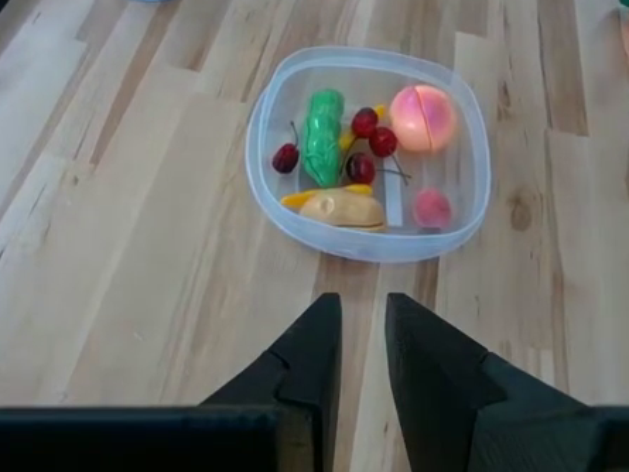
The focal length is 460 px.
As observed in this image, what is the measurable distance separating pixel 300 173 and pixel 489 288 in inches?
6.54

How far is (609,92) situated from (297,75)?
320mm

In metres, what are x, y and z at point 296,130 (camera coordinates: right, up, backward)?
(-0.015, 0.085, -0.372)

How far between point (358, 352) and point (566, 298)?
16.4 cm

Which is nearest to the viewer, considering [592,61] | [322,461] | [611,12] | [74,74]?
[322,461]

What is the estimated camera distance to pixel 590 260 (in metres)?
0.35

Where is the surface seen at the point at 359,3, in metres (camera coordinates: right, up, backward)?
(0.046, 0.234, -0.457)

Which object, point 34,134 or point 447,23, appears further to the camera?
point 447,23

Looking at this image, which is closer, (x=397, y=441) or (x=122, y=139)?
(x=397, y=441)

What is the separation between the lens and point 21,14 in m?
0.40

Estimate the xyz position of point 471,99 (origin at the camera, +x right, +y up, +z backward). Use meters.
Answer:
(0.121, 0.105, -0.347)

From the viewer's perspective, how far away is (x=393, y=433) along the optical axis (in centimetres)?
28.1

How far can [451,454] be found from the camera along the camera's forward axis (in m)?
0.07

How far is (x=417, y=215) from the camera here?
33.3cm

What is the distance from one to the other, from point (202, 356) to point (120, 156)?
0.549 feet

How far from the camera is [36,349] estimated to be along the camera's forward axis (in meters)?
0.28

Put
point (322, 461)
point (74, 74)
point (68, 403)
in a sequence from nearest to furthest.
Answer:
1. point (322, 461)
2. point (68, 403)
3. point (74, 74)

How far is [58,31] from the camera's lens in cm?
40.0

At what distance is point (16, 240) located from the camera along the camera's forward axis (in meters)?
0.31

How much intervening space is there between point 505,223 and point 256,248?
0.20 meters

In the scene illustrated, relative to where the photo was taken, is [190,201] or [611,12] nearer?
[190,201]

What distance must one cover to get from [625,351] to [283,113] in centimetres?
30.9

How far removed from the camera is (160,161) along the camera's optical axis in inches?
13.84
